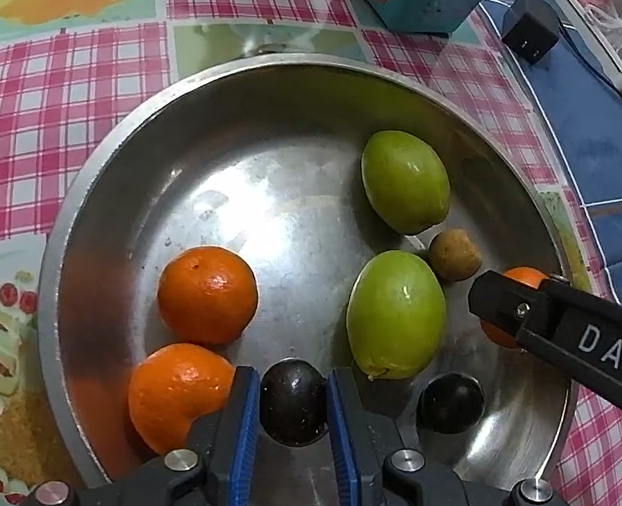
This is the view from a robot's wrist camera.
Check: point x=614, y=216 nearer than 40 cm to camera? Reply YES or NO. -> YES
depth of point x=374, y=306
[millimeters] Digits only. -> 155
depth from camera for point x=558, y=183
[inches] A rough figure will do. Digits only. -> 10
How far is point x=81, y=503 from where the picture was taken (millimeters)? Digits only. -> 61
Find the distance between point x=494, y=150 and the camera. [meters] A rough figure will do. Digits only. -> 0.20
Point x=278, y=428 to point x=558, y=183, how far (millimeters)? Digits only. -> 261
